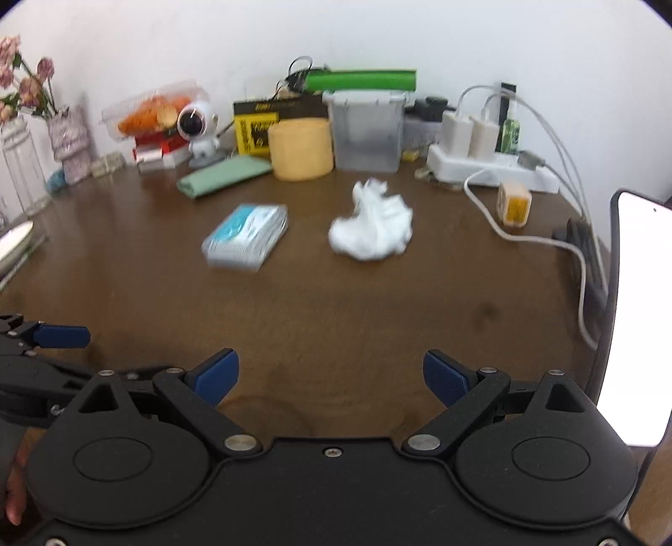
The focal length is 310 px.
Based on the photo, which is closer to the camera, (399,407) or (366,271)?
(399,407)

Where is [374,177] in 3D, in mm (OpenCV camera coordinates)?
(58, -134, 408)

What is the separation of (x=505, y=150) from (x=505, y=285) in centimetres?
34.1

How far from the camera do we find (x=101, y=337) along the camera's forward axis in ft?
0.680

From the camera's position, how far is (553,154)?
1.503ft

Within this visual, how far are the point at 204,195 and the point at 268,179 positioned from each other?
3.73 inches

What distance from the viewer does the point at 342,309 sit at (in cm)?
22.1

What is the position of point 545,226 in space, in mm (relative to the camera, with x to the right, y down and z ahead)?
(244, -57, 295)

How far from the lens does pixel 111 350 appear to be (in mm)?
198

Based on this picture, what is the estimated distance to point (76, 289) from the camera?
26.3cm

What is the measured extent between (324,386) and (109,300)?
223 millimetres

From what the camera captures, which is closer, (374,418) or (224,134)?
(374,418)

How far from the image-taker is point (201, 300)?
0.783 ft

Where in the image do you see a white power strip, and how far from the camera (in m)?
(483, 166), 0.345 m

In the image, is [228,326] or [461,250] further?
[461,250]

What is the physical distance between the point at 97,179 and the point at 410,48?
781 millimetres

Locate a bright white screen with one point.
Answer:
(630, 327)

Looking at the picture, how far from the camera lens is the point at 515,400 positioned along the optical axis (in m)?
0.071

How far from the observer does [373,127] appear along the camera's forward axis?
0.376m
